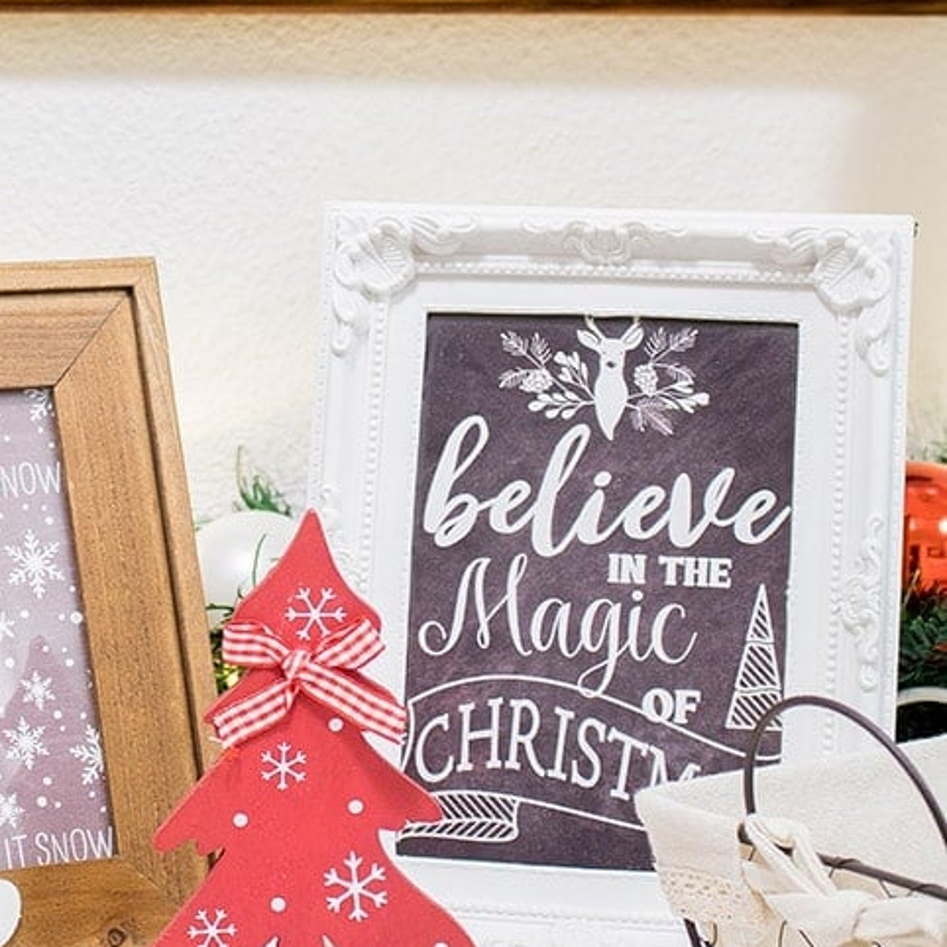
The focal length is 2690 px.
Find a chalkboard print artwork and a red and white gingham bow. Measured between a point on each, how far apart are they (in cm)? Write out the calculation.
Chalkboard print artwork: at (590, 572), depth ≈ 105.1 cm
Red and white gingham bow: at (307, 678), depth ≈ 93.8 cm
Offset in the image plane ≈ 11.7 cm
Depth offset = 105.1 - 93.8 = 11.3 cm
Total distance = sqrt(offset in the image plane^2 + depth offset^2) = sqrt(11.7^2 + 11.3^2) = 16.3 cm
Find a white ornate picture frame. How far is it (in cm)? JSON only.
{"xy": [610, 515], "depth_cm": 105.5}
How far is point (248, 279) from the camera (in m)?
1.21
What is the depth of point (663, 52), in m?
1.20
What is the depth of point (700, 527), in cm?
104.9
